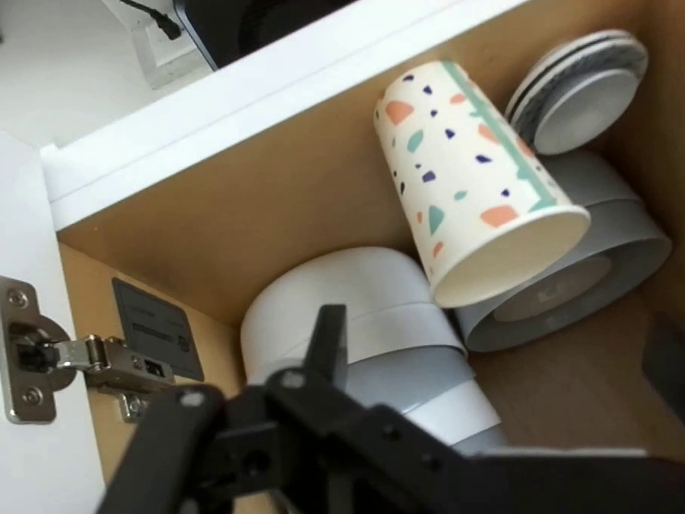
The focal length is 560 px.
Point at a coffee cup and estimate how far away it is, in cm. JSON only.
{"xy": [475, 179], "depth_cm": 25.5}
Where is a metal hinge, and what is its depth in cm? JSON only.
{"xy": [84, 356], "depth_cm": 25.2}
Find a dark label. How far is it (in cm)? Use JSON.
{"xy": [158, 327], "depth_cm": 35.8}
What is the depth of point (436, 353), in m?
0.40
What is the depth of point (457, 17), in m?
0.29
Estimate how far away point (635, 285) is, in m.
0.48
